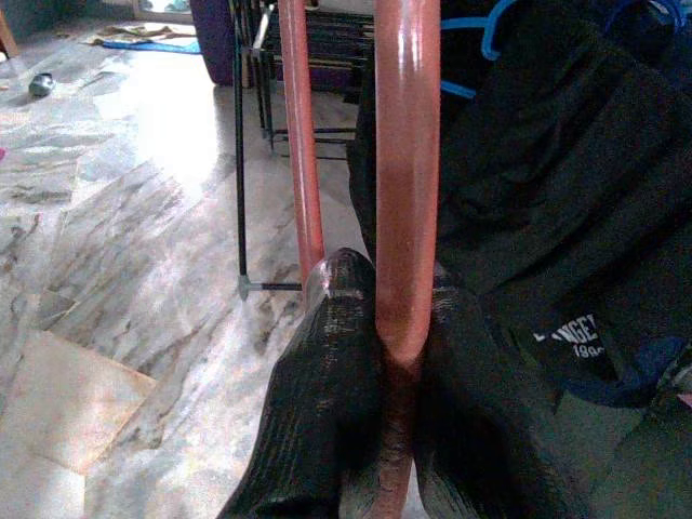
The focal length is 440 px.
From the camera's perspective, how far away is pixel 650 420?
611mm

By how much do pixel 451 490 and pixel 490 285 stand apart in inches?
18.27

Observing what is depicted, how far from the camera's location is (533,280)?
0.47 meters

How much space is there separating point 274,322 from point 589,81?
0.83 m

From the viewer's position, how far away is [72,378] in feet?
2.99

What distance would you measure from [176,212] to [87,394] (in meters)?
0.60

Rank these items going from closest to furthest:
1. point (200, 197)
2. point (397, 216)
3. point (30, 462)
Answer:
point (397, 216) → point (30, 462) → point (200, 197)

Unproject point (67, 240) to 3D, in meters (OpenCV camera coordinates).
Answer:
(-0.768, -0.041, 1.208)

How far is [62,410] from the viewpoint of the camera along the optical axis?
0.86m

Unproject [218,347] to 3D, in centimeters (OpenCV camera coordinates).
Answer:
(-28.6, 20.8, 99.0)

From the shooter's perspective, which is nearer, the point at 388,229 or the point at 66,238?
the point at 388,229

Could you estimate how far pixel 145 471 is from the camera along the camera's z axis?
31.15 inches

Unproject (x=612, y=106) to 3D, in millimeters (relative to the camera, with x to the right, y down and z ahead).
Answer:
(228, -128, 376)

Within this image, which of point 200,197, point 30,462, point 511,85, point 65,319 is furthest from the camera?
point 200,197

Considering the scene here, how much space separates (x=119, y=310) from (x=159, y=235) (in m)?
0.28

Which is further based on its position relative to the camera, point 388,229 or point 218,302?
point 218,302

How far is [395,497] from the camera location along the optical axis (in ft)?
0.26

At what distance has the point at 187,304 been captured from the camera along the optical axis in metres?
1.07

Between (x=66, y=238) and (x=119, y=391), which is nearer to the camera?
(x=119, y=391)

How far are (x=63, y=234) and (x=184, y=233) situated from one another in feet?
1.08

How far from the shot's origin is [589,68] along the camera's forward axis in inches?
14.84

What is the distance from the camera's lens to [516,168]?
44.0cm

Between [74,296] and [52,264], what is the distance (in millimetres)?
147
